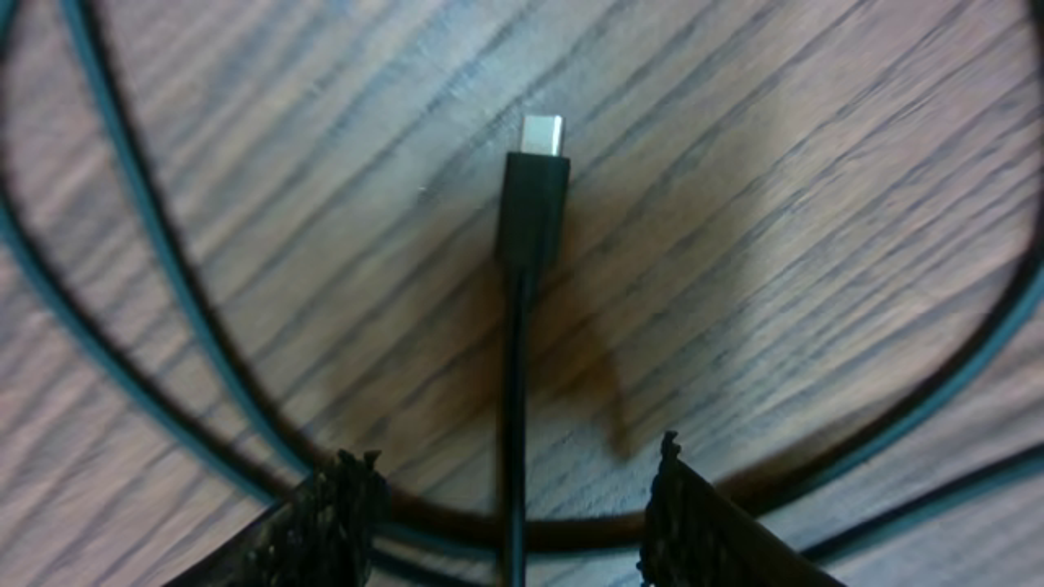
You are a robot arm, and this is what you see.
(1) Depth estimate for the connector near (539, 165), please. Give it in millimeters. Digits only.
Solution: 97
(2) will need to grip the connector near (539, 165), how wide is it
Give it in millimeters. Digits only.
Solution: 12
